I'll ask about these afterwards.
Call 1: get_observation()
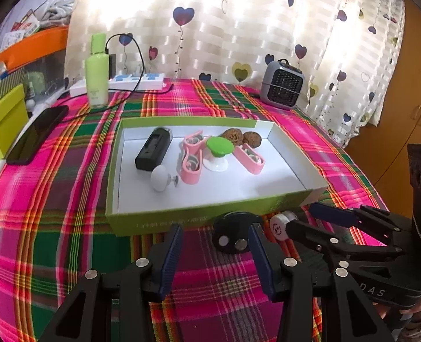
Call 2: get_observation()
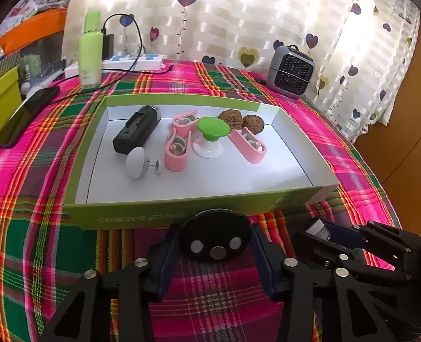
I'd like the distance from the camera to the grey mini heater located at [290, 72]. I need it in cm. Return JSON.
{"estimate_cm": 36.2}
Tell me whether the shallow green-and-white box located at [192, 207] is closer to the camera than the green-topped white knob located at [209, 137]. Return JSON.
{"estimate": true}
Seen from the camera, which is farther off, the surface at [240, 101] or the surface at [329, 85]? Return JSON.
{"estimate": "surface at [329, 85]"}
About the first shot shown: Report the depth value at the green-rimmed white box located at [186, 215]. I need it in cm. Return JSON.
{"estimate_cm": 13.4}
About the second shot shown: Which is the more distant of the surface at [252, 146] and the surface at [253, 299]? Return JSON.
{"estimate": "surface at [252, 146]"}
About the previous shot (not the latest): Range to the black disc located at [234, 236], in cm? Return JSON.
{"estimate_cm": 13.7}
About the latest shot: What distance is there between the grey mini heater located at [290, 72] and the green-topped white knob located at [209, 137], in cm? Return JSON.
{"estimate_cm": 35.3}
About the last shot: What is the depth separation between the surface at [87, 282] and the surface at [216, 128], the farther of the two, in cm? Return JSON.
{"estimate_cm": 11.5}
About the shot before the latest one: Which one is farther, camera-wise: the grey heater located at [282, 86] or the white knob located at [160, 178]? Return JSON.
{"estimate": "grey heater"}
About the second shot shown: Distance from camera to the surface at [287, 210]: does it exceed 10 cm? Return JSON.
{"estimate": true}
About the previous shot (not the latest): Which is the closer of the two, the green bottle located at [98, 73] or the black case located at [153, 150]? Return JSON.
{"estimate": "black case"}
